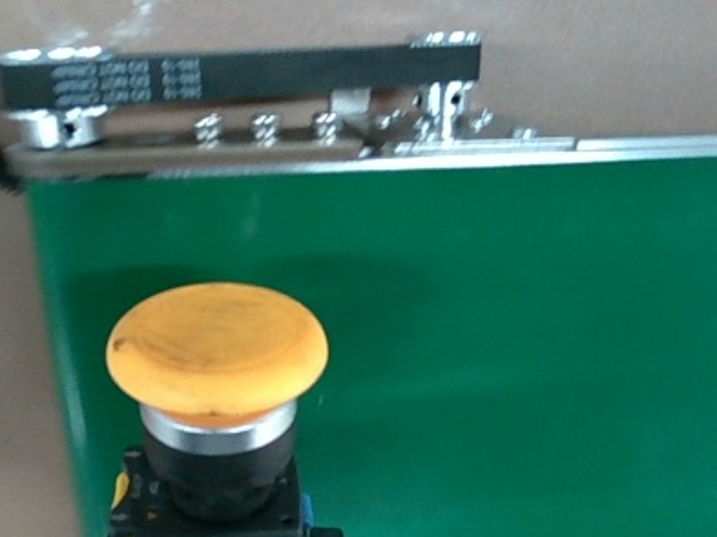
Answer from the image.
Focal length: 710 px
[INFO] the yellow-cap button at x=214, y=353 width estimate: 3.9 cm
